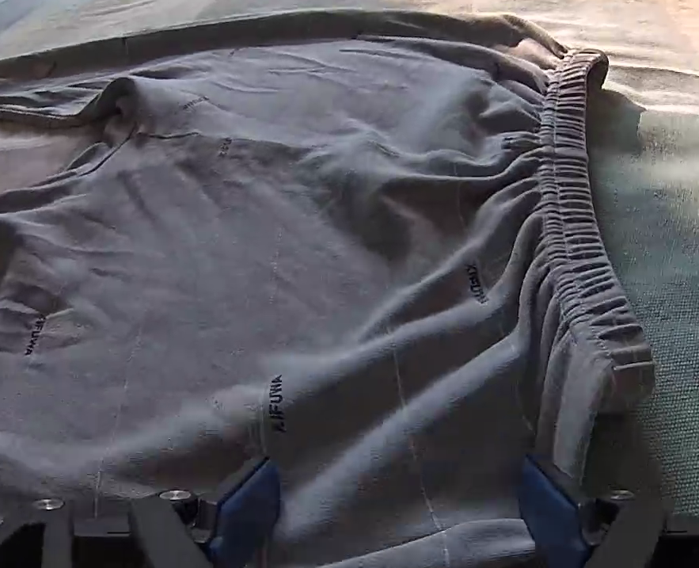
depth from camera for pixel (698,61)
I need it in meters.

About 0.344 meters.

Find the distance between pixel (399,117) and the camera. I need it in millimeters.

Close to 287 millimeters.

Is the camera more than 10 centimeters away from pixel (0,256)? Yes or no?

yes

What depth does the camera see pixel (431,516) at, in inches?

It's roughly 5.5 inches from the lens.

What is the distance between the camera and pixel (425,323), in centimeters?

It's 18.1 centimeters away.

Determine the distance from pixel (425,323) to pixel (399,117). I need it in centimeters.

~14.3 centimeters

